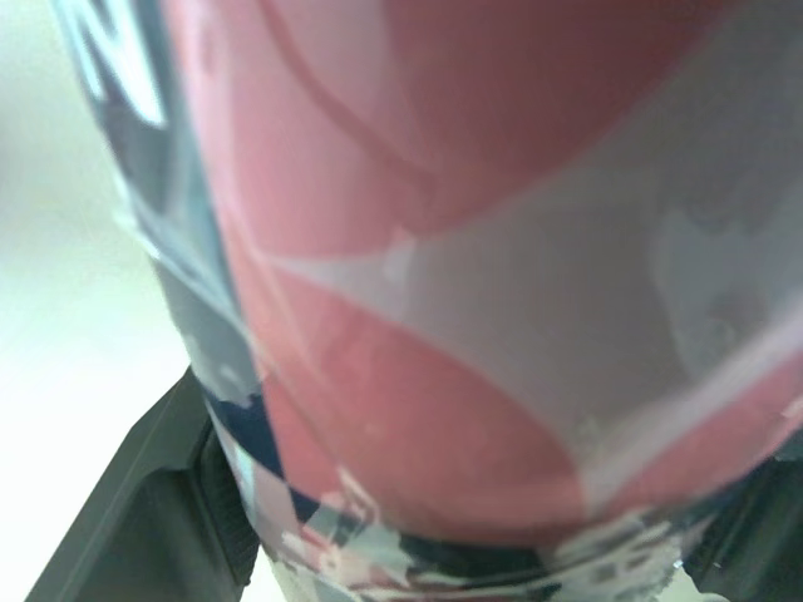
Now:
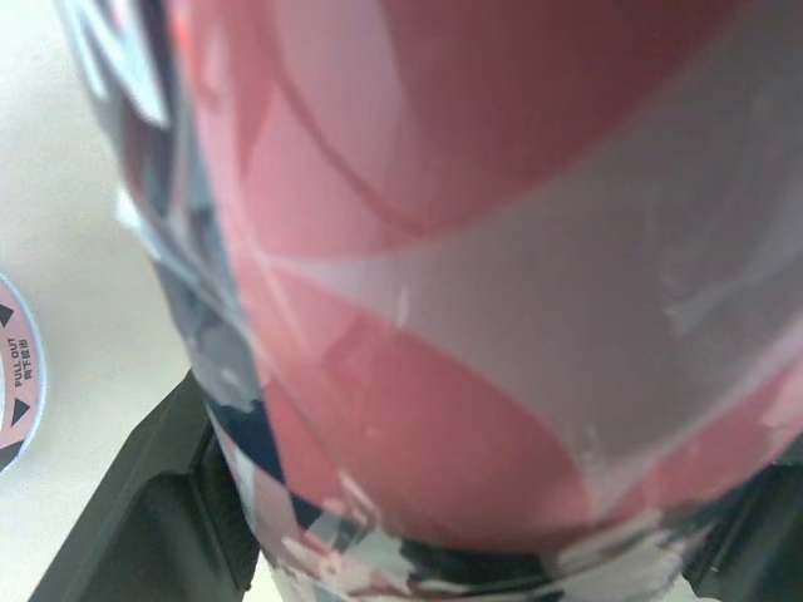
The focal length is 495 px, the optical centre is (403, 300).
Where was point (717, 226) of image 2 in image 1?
out of view
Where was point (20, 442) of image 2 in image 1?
out of view
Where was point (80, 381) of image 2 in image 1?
[20, 187]
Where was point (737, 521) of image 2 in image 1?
on the gripper
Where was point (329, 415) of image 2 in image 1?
moved
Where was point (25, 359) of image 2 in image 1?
out of view
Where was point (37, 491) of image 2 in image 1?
out of view
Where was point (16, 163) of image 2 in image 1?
out of view
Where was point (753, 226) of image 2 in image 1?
out of view
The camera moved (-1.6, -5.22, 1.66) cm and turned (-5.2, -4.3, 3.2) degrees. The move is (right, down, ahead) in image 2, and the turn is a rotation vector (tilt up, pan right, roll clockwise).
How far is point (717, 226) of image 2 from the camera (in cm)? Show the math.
In image 1: out of view, so can't triangulate
Estimated depth ≈ 4.6 cm
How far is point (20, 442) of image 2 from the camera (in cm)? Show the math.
In image 1: out of view, so can't triangulate
Estimated depth ≈ 10.9 cm
